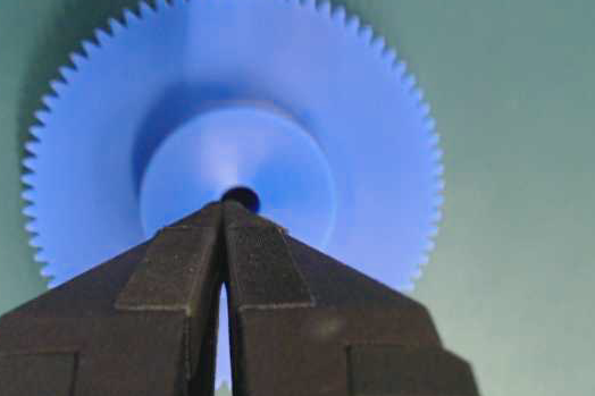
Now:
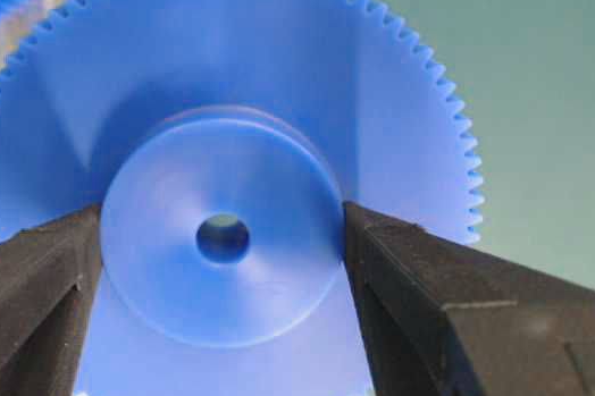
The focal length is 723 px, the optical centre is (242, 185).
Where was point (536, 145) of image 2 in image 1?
[580, 200]
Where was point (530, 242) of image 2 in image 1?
[555, 324]
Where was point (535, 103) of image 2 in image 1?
[587, 144]
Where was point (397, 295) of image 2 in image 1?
on the gripper
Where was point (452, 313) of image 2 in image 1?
on the gripper
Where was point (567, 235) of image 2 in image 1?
out of view
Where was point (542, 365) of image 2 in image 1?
on the gripper
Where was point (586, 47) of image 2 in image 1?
out of view
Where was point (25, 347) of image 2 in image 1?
on the gripper
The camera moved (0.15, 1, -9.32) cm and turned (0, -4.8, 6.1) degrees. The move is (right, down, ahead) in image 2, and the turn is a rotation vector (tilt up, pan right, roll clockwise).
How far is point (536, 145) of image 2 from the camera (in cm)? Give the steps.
Match in image 1: (580, 200)
Lens distortion: small
With the camera's turn undone = (580, 200) rotated by (0, 4.8, -6.1) degrees = (657, 160)
Disparity in x = 657 − 536 = 121 px
Pixels from centre = 657 − 242 = 415 px
Depth = (focal length × move right − pixels from centre × move ahead) ÷ disparity = (723 × 0.15 − 415 × (-9.32)) ÷ 121 = (108.45 − (-3867.8)) ÷ 121 = 3976.25 ÷ 121 = 32.9 cm
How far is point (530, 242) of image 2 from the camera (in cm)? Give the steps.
Match in image 1: (555, 324)
Lens distortion: small
With the camera's turn undone = (555, 324) rotated by (0, 4.8, -6.1) degrees = (644, 291)
Disparity in x = 644 − 530 = 114 px
Pixels from centre = 644 − 242 = 402 px
Depth = (focal length × move right − pixels from centre × move ahead) ÷ disparity = (723 × 0.15 − 402 × (-9.32)) ÷ 114 = (108.45 − (-3746.64)) ÷ 114 = 3855.09 ÷ 114 = 33.8 cm
